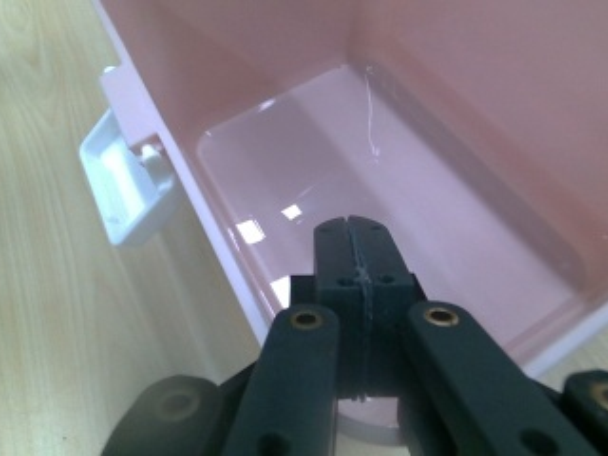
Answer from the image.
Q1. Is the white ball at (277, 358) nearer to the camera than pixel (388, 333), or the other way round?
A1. not in frame

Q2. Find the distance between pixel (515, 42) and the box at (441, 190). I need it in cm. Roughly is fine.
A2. 8 cm

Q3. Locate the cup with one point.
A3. cup not found

